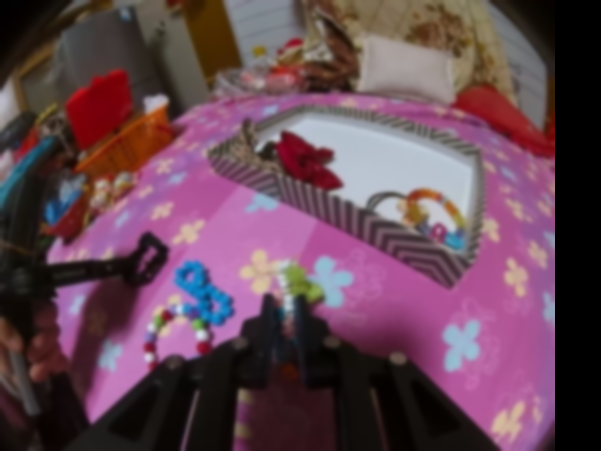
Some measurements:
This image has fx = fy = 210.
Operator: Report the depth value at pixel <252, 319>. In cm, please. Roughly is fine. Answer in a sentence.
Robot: The camera is separated from pixel <252, 319> by 10 cm.
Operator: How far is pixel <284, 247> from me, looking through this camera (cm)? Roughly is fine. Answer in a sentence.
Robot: The estimated depth of pixel <284, 247> from the camera is 18 cm.
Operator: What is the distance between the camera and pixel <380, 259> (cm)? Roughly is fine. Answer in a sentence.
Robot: The estimated depth of pixel <380, 259> from the camera is 15 cm.
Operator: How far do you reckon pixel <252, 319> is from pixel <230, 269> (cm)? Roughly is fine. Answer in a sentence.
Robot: The estimated distance from pixel <230, 269> to pixel <252, 319> is 9 cm.
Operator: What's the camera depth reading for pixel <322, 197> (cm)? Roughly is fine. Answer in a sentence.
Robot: Pixel <322, 197> sits 16 cm from the camera.
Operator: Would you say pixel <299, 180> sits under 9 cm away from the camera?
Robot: No
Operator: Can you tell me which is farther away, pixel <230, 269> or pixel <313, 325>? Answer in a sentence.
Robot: Ranking pixel <230, 269> and pixel <313, 325> by depth, the farther comes out as pixel <230, 269>.
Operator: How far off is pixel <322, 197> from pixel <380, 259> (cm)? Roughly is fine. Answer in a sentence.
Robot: Pixel <380, 259> and pixel <322, 197> are 7 cm apart.
